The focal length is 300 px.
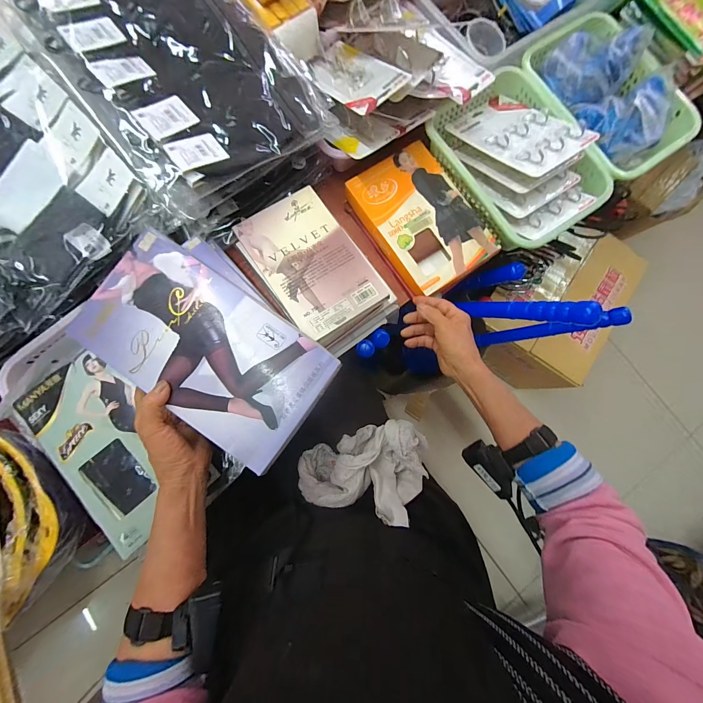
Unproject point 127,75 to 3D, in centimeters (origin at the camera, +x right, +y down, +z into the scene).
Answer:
(-31.8, -39.2, 42.9)

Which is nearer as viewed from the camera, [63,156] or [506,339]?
[63,156]

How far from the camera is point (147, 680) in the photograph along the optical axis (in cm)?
27.5

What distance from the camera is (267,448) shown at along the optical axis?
1.062ft

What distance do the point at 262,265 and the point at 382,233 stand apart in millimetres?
216

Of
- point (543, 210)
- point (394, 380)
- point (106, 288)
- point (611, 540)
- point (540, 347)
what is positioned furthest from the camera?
point (394, 380)

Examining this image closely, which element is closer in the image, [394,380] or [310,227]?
[310,227]

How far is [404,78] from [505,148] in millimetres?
205

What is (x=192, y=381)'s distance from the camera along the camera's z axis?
0.330m

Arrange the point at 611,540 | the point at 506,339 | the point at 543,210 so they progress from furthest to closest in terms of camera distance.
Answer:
the point at 506,339
the point at 543,210
the point at 611,540

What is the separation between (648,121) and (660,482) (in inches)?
44.68

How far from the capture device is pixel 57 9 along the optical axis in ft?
1.397

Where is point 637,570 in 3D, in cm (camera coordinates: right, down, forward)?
(23.3, 17.9, 24.7)

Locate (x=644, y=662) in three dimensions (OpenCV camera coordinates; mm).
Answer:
(164, 174, 169)

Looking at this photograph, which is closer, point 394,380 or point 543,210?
point 543,210

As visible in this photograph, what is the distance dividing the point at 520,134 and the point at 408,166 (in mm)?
196

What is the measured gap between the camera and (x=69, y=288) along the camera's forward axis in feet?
1.385

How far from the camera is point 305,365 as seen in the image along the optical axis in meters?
0.337

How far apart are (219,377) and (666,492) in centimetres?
148.0

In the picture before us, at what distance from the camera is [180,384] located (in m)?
0.329

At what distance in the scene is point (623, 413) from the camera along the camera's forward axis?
1111 mm

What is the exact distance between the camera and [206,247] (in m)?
0.449

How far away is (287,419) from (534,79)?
739 millimetres
